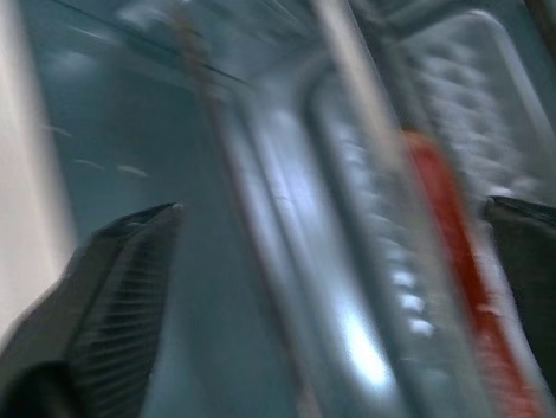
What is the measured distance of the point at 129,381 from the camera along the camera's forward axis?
2.84 inches

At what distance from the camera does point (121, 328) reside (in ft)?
0.227

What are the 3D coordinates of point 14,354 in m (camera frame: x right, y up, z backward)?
(-0.034, -0.019, -0.062)

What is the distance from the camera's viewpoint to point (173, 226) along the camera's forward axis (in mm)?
95

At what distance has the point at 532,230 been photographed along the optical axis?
0.081 meters

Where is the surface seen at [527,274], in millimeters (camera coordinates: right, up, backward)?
(46, -12, -85)

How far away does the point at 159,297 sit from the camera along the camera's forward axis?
0.085 metres

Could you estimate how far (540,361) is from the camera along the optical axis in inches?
3.25

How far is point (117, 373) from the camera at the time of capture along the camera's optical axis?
6.9 cm

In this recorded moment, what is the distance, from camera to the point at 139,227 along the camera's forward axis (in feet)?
0.265

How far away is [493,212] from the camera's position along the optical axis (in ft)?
0.321
